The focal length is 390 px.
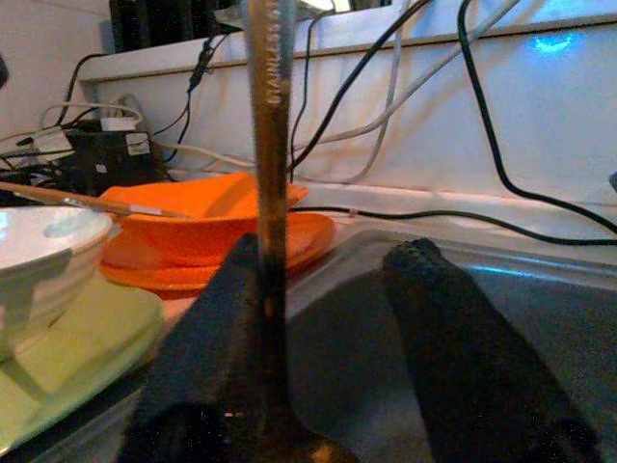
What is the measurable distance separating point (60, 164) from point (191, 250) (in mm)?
429

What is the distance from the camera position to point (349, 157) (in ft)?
1.607

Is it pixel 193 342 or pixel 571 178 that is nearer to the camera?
pixel 193 342

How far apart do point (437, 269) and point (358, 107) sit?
40.0 centimetres

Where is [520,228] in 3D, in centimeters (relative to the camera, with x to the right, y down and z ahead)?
(21.5, 0.3, 39.2)

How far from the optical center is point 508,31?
36.1cm

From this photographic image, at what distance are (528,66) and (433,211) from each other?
0.170m

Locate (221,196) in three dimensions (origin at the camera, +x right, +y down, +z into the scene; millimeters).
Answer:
(-99, -33, 434)

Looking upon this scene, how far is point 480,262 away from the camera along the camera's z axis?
350mm

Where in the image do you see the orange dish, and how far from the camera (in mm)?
(207, 232), 292 mm

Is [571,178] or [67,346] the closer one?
[67,346]

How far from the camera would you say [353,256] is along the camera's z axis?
37.1 cm

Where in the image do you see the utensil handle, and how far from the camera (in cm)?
[267, 145], 7.2 cm

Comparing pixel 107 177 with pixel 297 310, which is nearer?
pixel 297 310

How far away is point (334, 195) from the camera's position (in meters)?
0.508

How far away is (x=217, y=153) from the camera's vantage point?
1.969ft

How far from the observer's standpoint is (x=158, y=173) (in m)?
0.656

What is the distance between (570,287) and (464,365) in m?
0.314

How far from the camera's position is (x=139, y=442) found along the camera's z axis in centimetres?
5.2
